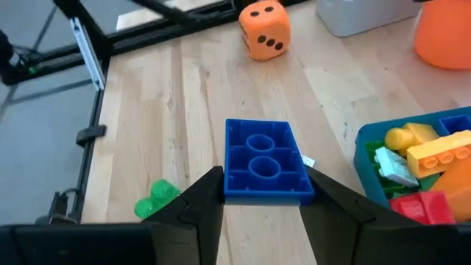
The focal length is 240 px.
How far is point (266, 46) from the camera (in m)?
0.447
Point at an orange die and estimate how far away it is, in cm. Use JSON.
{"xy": [263, 19], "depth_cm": 42.1}
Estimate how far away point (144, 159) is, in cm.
40.8
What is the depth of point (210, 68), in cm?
49.6
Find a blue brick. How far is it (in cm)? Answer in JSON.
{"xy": [257, 177], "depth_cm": 9.0}
